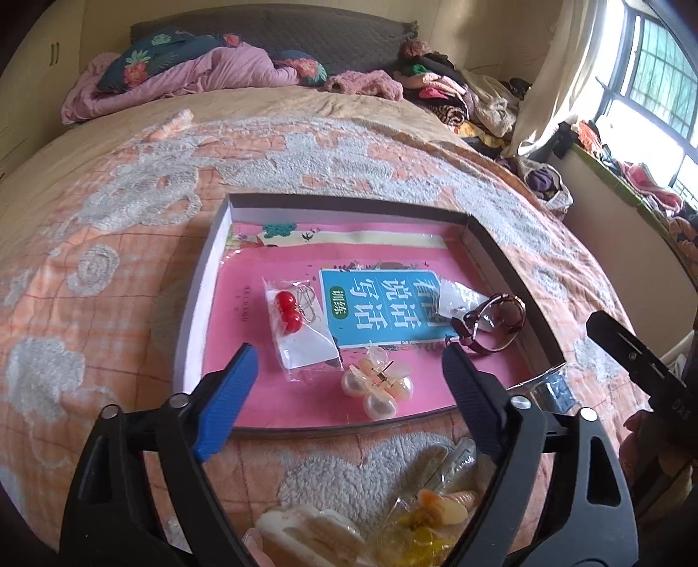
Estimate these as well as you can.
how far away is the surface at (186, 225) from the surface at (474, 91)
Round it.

1.83m.

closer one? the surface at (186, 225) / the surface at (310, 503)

The surface at (310, 503).

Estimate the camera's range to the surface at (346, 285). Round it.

0.24m.

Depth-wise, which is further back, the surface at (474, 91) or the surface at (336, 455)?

The surface at (474, 91).

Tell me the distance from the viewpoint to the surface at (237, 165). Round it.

0.37m.

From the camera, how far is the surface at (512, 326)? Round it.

0.23m.

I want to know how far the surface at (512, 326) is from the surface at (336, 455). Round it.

0.20m.

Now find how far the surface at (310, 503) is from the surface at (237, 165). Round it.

0.43m.

